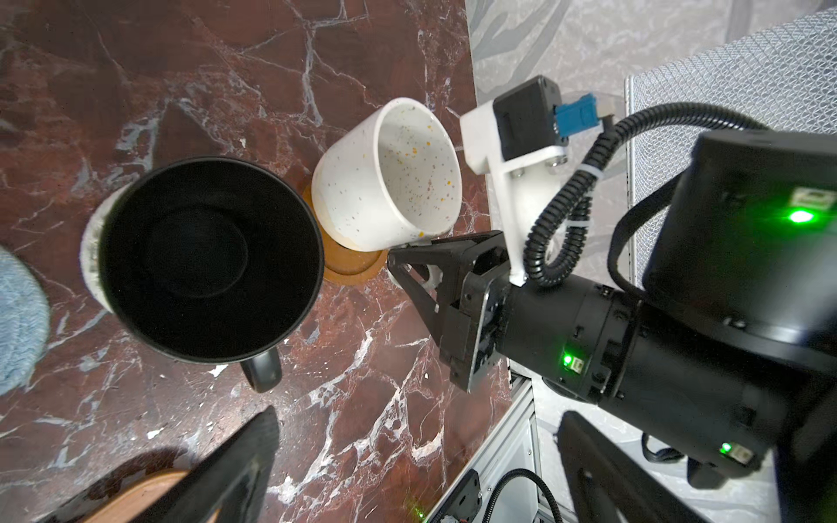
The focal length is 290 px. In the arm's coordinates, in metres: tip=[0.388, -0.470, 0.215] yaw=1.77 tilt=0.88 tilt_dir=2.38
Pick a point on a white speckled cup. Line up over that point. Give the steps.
White speckled cup: pixel (396, 175)
Where the gripper would land: (283, 355)
Offset right in the picture ≈ 0.113 m
Offset up in the picture ≈ 0.122 m
Picture right, in the arm's axes = (cos(yaw), sin(yaw)) = (cos(1.77), sin(1.77)) = (-0.198, 0.980)
Picture up, in the arm's axes = (-sin(yaw), cos(yaw)) = (-0.980, -0.198)
Move = offset right * picture right + offset up * picture up = 0.113 * (-0.198, 0.980) + 0.122 * (-0.980, -0.198) = (-0.142, 0.087) m
New position = tip + move = (0.388, -0.470) + (-0.142, 0.087) = (0.246, -0.383) m
Length of the move = sqrt((-0.142)^2 + 0.087^2) = 0.167 m
Lined up before the move (within 0.02 m)? 0.167 >= 0.02, so no
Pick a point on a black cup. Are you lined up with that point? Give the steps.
Black cup: pixel (210, 249)
Where the gripper would land: (283, 355)
Offset right in the picture ≈ -0.020 m
Offset up in the picture ≈ 0.058 m
Picture right, in the arm's axes = (cos(yaw), sin(yaw)) = (cos(1.77), sin(1.77)) = (-0.198, 0.980)
Picture up, in the arm's axes = (-sin(yaw), cos(yaw)) = (-0.980, -0.198)
Move = offset right * picture right + offset up * picture up = -0.020 * (-0.198, 0.980) + 0.058 * (-0.980, -0.198) = (-0.053, -0.031) m
New position = tip + move = (0.388, -0.470) + (-0.053, -0.031) = (0.335, -0.501) m
Length of the move = sqrt((-0.053)^2 + (-0.031)^2) = 0.061 m
Lined up (within 0.02 m)? 0.061 >= 0.02, so no
